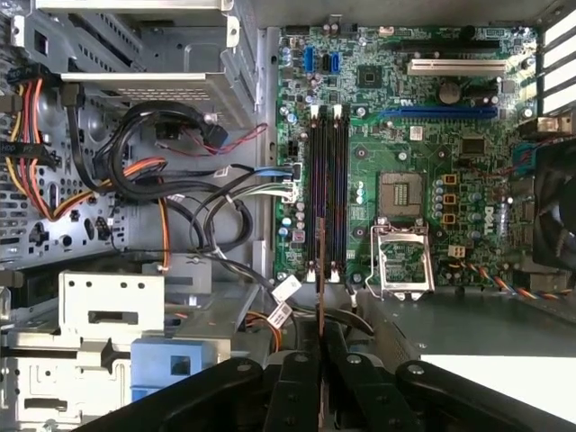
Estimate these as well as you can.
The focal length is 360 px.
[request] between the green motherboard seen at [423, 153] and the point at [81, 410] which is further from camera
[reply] the green motherboard seen at [423, 153]
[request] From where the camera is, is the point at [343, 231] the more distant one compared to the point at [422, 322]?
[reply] yes
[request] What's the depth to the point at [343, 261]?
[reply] roughly 13.1 inches
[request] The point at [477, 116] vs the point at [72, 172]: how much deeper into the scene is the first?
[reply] roughly 2.3 inches
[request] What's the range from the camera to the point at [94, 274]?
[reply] roughly 7.8 inches
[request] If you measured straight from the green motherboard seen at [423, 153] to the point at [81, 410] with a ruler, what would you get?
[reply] roughly 12.9 inches
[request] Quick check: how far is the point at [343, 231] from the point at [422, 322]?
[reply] roughly 4.3 inches
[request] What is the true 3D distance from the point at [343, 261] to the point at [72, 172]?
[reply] roughly 9.3 inches
